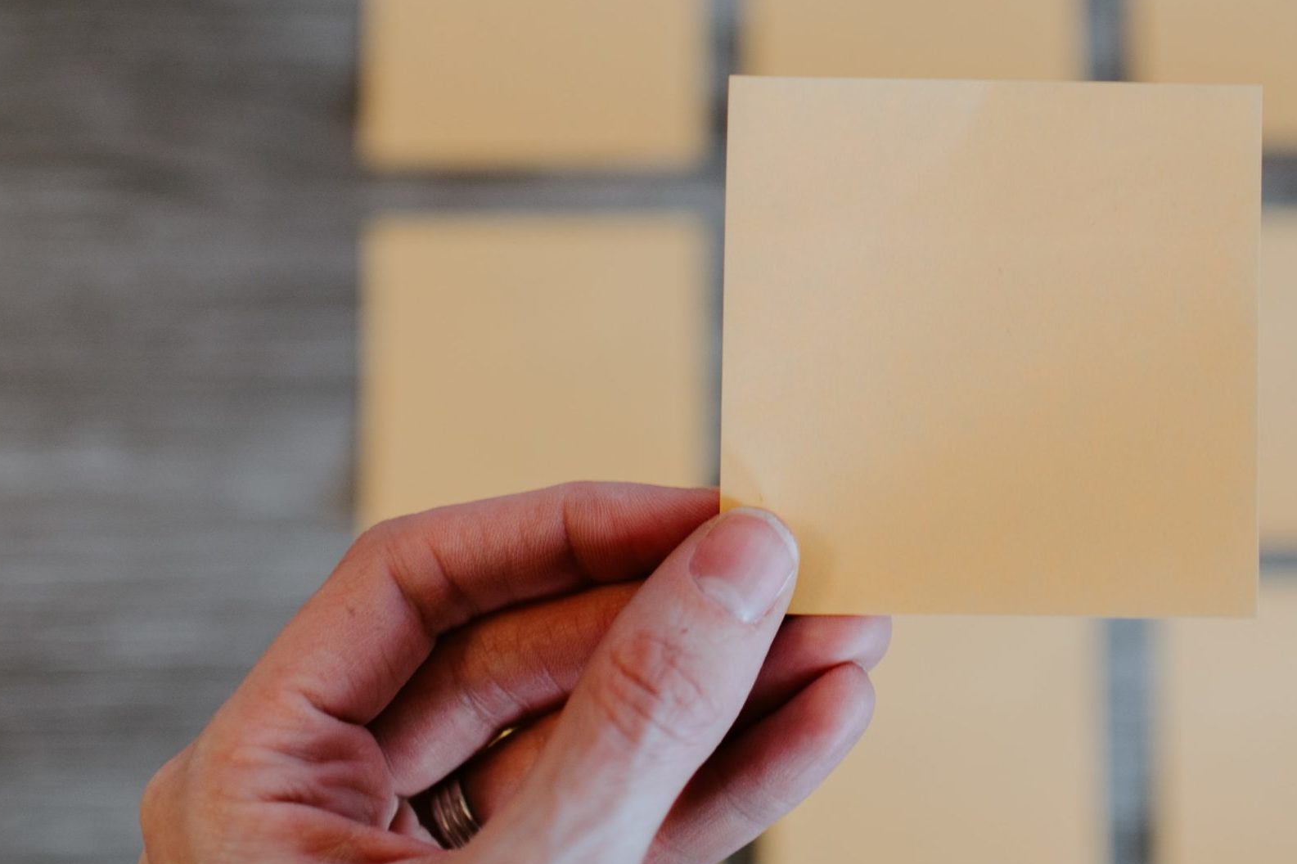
Query: The blank sticky note near [997, 342] — depth?
Result: Roughly 20.7 cm
Query: Estimate the true distance between pixel [611, 731] and the blank sticky note near [997, 342].
Result: Roughly 7.5 cm
Query: I'm trying to tell which is farther from the camera, pixel [908, 54] or pixel [1155, 586].
Result: Pixel [908, 54]
Query: Please report the distance between the lens and pixel [611, 731].
Result: Roughly 18.8 cm
Query: the depth at pixel [1172, 710]?
Result: Roughly 30.6 cm
Query: In the actual world, pixel [1172, 710] is how far from pixel [1155, 586]?
Result: Roughly 11.4 cm
